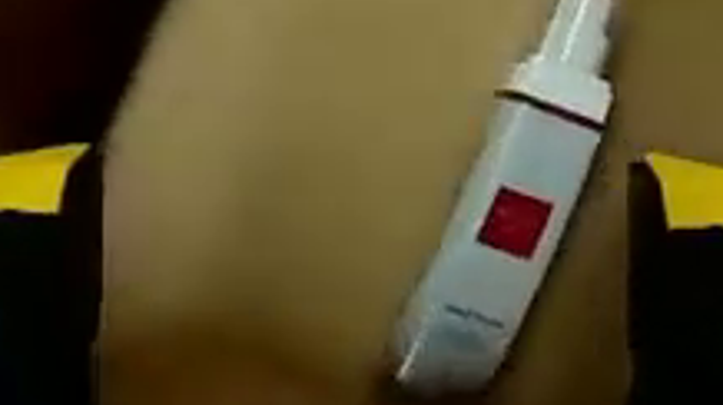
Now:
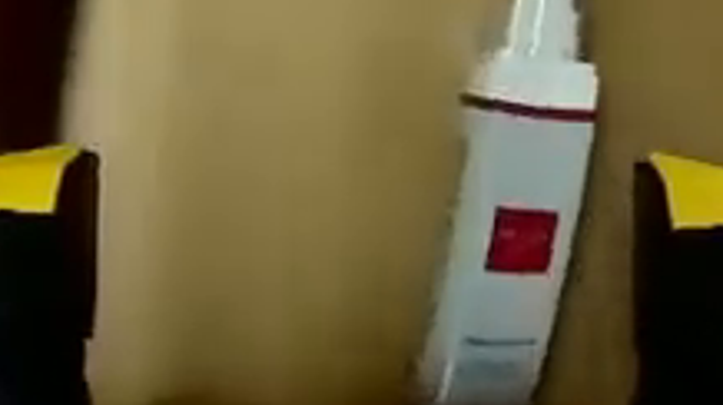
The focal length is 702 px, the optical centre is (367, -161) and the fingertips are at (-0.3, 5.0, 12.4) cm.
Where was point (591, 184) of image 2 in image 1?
[590, 186]
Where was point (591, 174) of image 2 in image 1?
[591, 178]
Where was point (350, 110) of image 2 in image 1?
[395, 90]
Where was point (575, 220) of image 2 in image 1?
[568, 214]
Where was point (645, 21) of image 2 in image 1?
[661, 51]
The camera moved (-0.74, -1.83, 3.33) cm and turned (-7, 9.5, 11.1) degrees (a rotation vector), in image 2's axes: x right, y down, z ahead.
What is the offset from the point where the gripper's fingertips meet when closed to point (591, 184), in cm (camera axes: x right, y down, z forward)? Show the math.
Same point in image 1: (590, 186)
Lens distortion: large, but it has little effect on this depth
Without the rotation = (590, 186) rotated by (7, -9.5, -11.1) degrees = (509, 40)
Shift in y = 40 − 184 = -144 px
Pixels from centre = 40 − (-161) = 201 px
Depth = (focal length × move down − pixels from centre × move ahead) ÷ shift = (702 × (-1.83) − 201 × 3.33) ÷ (-144) = (-1284.66 − 669.33) ÷ (-144) = -1953.99 ÷ (-144) = 13.6 cm
Right of the camera ≈ 4.9 cm
Down from the camera ≈ 7.6 cm
Offset = (right, down, depth) − fingertips = (4.9, 7.6, 13.6) − (-0.3, 5.0, 12.4) = (5.2, 2.6, 1.2) cm
If I closed now, would that point be between the fingertips? no
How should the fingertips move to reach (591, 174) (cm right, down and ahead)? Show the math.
Same point in image 1: (591, 178)
Lens distortion: large, but it has little effect on this depth
Without the rotation = (591, 178) rotated by (7, -9.5, -11.1) degrees = (509, 33)
Shift in y = 33 − 174 = -141 px
Pixels from centre = 33 − (-161) = 194 px
Depth = (focal length × move down − pixels from centre × move ahead) ÷ shift = (702 × (-1.83) − 194 × 3.33) ÷ (-141) = (-1284.66 − 646.02) ÷ (-141) = -1930.68 ÷ (-141) = 13.7 cm
Right of the camera ≈ 5.0 cm
Down from the camera ≈ 7.4 cm
Offset = (right, down, depth) − fingertips = (5.0, 7.4, 13.7) − (-0.3, 5.0, 12.4) = (5.3, 2.4, 1.3) cm
If I closed now, would that point be between the fingertips? no
